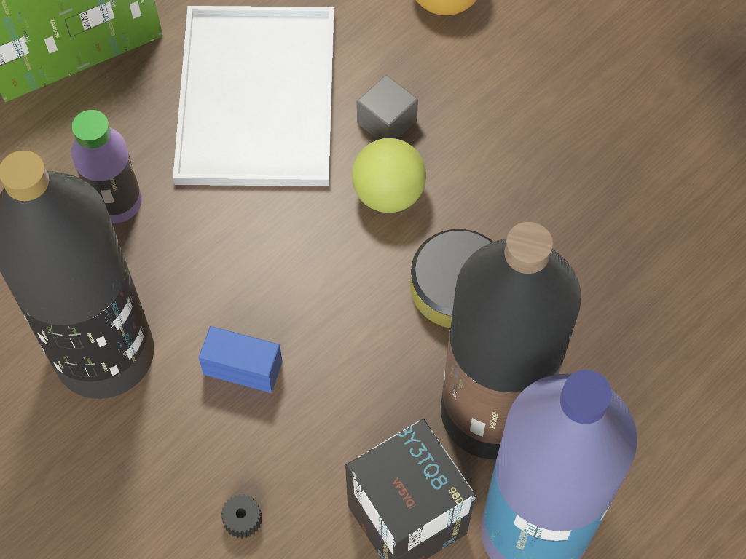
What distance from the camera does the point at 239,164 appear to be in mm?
1279

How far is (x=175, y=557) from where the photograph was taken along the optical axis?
3.678 ft

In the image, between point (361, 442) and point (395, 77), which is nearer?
point (361, 442)

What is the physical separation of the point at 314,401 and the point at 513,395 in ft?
0.724

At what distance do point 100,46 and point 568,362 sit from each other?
1.739 feet

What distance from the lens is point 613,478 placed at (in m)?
0.903

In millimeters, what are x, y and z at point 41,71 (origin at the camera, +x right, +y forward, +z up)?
(-312, 1299, 195)

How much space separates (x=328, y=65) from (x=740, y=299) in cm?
43.8

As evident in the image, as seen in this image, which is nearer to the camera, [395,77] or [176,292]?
[176,292]

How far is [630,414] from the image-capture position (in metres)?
0.925

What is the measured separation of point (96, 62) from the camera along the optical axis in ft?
4.357

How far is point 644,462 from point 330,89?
1.478 ft

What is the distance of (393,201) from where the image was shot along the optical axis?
1216mm

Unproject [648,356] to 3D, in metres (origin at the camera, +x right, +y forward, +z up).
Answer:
(0.239, 1.198, -0.067)

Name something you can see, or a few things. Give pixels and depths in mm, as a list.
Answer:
- gear (238, 509): 1122 mm

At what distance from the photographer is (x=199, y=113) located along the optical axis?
130.3cm

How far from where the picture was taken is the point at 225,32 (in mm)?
1343

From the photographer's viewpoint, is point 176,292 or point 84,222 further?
point 176,292
